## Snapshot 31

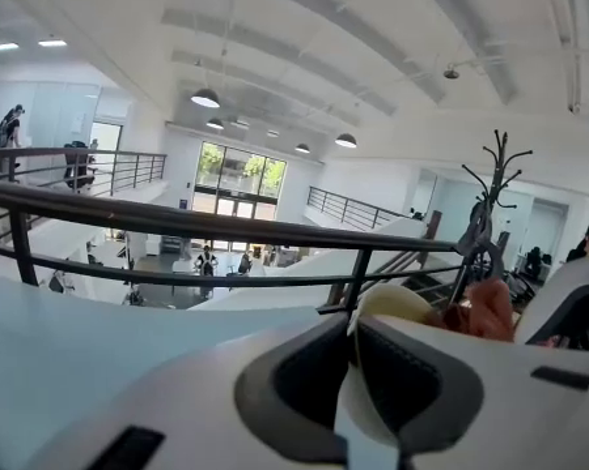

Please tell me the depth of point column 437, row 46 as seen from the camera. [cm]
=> 168
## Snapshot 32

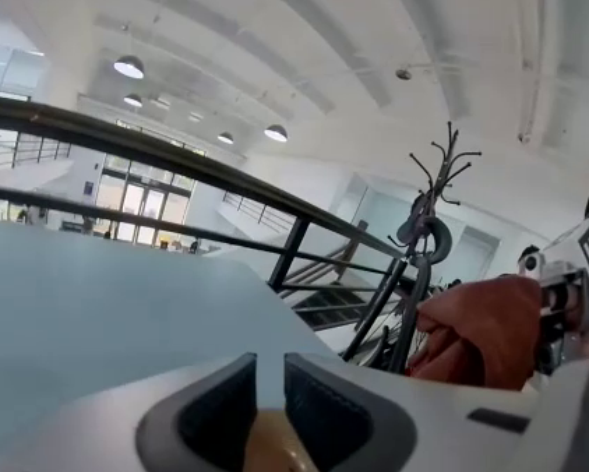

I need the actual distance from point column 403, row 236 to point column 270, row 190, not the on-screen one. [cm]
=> 70
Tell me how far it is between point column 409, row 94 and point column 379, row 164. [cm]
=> 145
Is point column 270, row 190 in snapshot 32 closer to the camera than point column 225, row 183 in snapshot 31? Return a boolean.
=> True
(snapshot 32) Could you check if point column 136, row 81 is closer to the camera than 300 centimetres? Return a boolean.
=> False
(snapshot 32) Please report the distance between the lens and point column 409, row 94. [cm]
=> 334
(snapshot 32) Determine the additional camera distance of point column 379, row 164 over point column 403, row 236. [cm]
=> 318
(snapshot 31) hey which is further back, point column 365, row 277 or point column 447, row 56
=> point column 447, row 56
